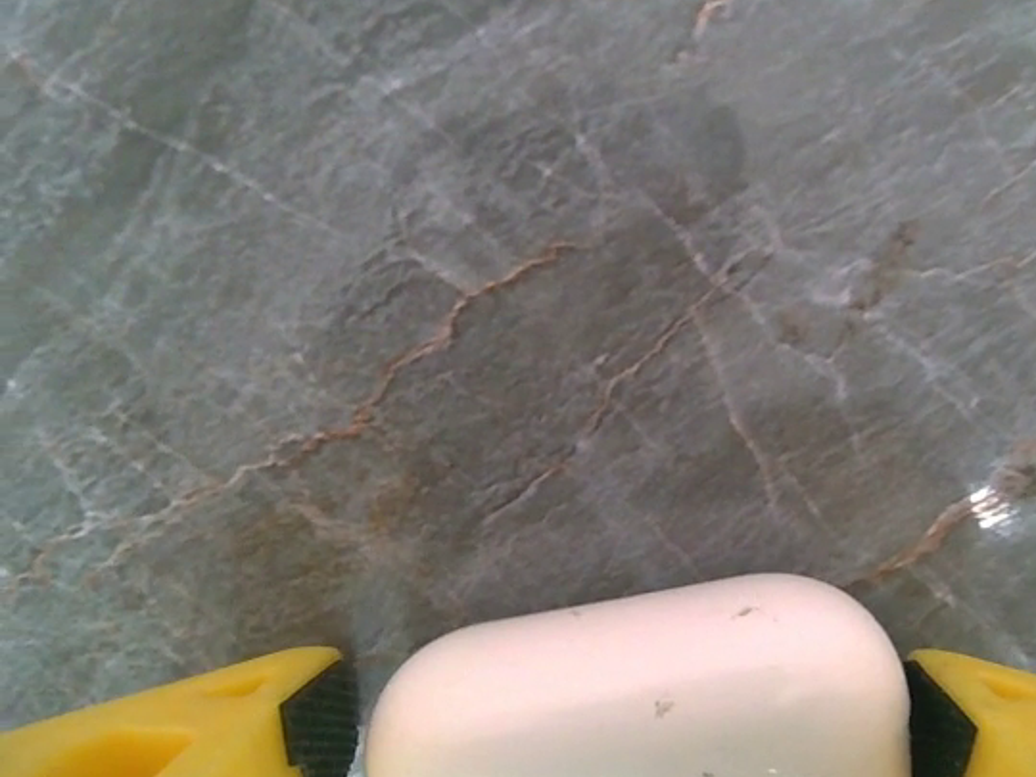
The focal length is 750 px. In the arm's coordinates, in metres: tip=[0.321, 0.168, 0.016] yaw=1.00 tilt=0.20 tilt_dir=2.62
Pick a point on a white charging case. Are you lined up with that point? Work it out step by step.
White charging case: at (634, 747)
Where the gripper would land: (624, 684)
Offset right in the picture ≈ 0.001 m
Offset up in the picture ≈ 0.003 m
Picture right, in the arm's axes = (cos(yaw), sin(yaw)) = (cos(1.00), sin(1.00)) = (0.540, 0.841)
Picture up, in the arm's axes = (-sin(yaw), cos(yaw)) = (-0.841, 0.540)
Move = offset right × picture right + offset up × picture up = 0.001 × (0.540, 0.841) + 0.003 × (-0.841, 0.540) = (-0.002, 0.002) m
Goal = tip + move = (0.321, 0.168) + (-0.002, 0.002) = (0.319, 0.170) m
Length of the move = √((-0.002)² + 0.002²) = 0.003 m
Lined up (within 0.02 m)? 0.003 < 0.02, so yes
